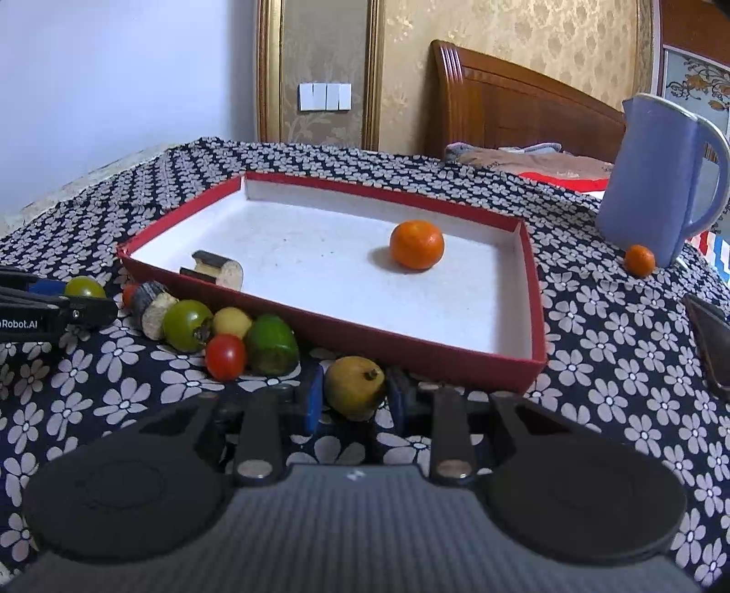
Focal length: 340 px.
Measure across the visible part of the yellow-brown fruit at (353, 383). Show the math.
Actual span ≈ 2.7 cm
Opposite edges: (339, 414), (366, 358)
Apparent span = sqrt((366 - 339)^2 + (414 - 358)^2) = 62 px
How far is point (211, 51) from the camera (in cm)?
81.2
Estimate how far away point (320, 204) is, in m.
0.366
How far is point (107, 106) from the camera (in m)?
0.705
